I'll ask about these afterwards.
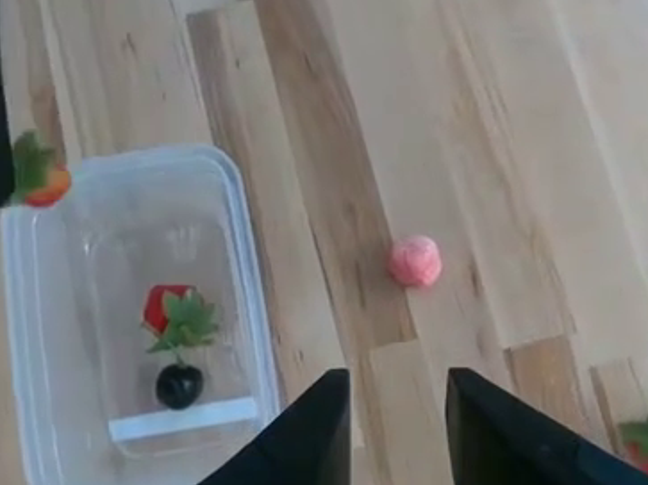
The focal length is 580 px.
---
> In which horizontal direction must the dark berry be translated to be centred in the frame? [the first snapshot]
right
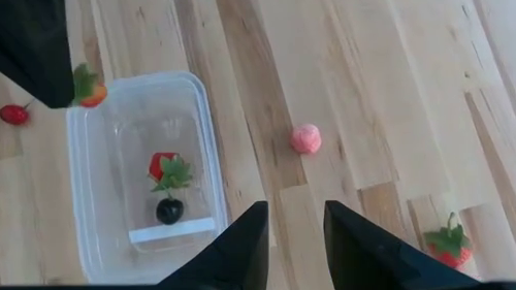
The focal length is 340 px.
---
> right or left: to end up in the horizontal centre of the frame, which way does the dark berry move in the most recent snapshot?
right
